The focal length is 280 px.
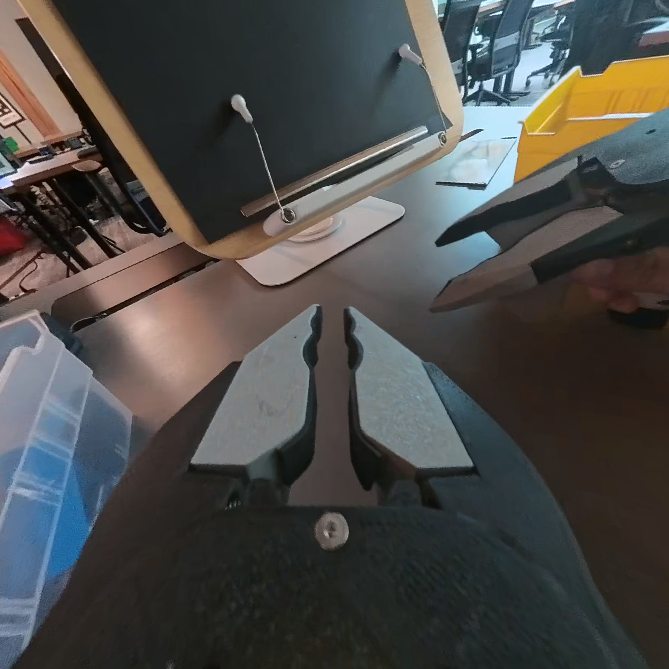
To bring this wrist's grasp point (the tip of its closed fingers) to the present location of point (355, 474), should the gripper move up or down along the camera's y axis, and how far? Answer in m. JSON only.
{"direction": "down", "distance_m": 0.100}

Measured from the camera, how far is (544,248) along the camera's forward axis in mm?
149

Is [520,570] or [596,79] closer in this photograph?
[520,570]

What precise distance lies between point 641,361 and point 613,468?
0.084 meters

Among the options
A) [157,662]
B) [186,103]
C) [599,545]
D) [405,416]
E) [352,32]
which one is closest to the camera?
[157,662]

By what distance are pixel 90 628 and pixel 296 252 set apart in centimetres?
35.1

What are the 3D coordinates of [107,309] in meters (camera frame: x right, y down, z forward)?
(-0.289, -0.032, 0.357)

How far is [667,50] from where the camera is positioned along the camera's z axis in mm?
1161

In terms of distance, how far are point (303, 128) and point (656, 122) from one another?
0.225 m

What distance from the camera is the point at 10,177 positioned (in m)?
1.485

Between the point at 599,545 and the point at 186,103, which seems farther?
the point at 186,103

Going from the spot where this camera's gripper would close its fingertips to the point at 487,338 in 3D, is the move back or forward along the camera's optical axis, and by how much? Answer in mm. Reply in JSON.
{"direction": "forward", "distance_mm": 68}

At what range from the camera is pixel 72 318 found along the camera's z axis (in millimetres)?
357

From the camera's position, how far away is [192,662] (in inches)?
1.46

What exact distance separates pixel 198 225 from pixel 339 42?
0.208 metres

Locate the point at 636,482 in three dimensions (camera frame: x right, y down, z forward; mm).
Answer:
(154, 76, 143)

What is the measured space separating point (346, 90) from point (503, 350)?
0.262 meters

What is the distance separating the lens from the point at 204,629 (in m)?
0.040

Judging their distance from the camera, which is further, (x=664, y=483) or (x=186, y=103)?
(x=186, y=103)

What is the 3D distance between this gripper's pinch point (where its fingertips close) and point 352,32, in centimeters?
27.5

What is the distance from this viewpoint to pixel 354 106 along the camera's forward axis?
0.256 meters

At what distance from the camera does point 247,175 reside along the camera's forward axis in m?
0.221

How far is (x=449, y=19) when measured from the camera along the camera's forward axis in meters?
1.901

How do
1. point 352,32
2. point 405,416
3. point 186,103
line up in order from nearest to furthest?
point 405,416 < point 186,103 < point 352,32

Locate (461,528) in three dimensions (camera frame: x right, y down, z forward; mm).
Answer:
(23, 35, 50)

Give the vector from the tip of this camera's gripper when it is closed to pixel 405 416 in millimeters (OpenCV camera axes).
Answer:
(20, 37, -76)

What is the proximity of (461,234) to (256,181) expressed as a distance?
173 mm
